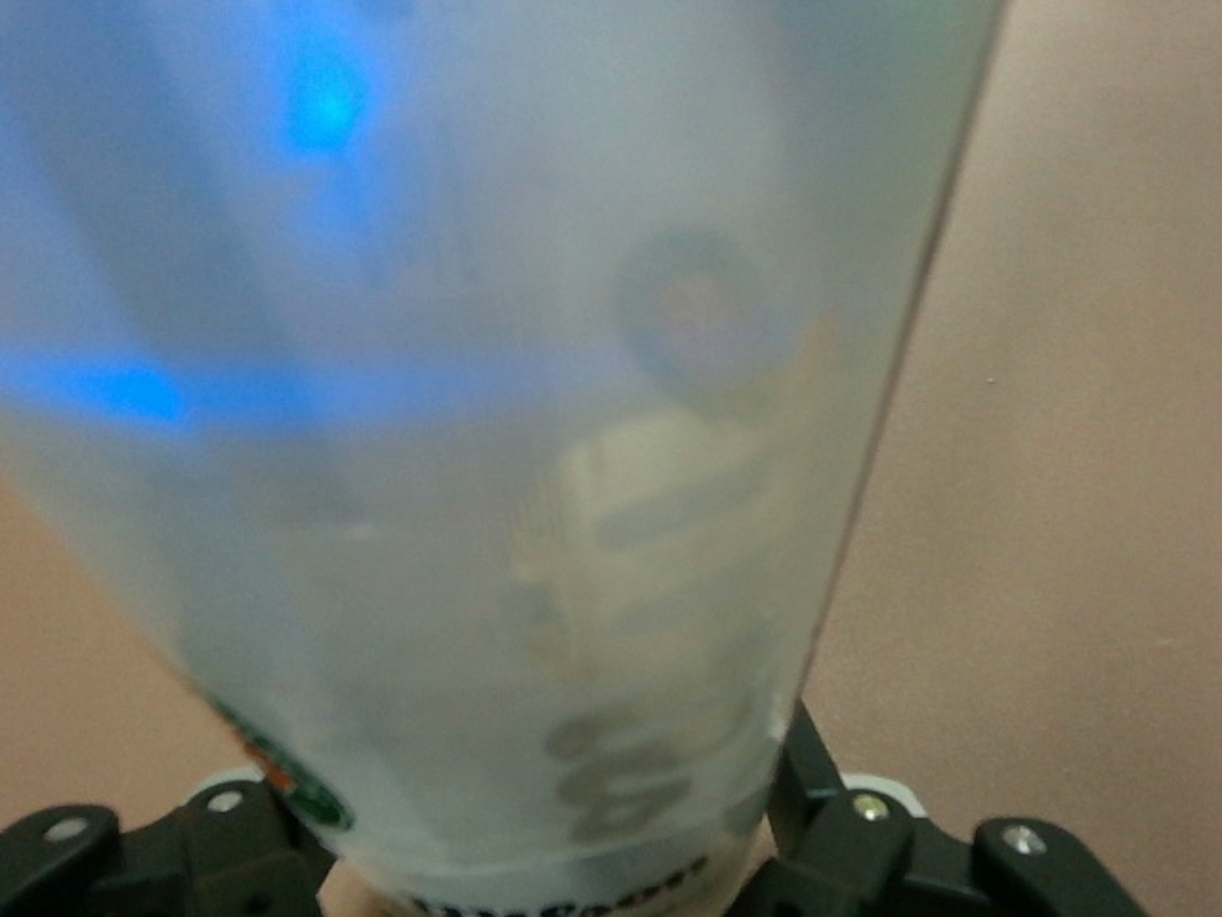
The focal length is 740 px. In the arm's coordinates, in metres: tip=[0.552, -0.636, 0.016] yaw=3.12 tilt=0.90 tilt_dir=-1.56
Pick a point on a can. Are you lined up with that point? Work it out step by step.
Can: at (480, 440)
Spot straight below the gripper: (570, 746)
Error right in the image: about -0.002 m
Error up in the image: about -0.004 m
Image right, in the arm's axes = (cos(yaw), sin(yaw)) = (cos(3.12), sin(3.12)) = (-1.000, 0.022)
Image up, in the arm's axes = (-sin(yaw), cos(yaw)) = (-0.022, -1.000)
Move = error right * image right + error up * image up = -0.002 * (-1.000, 0.022) + (-0.004) * (-0.022, -1.000) = (0.002, 0.004) m
Target = tip + move = (0.552, -0.636) + (0.002, 0.004) = (0.554, -0.632) m
Length of the move = sqrt(0.002^2 + 0.004^2) = 0.004 m
Lined up (within 0.02 m)? 0.004 < 0.02, so yes
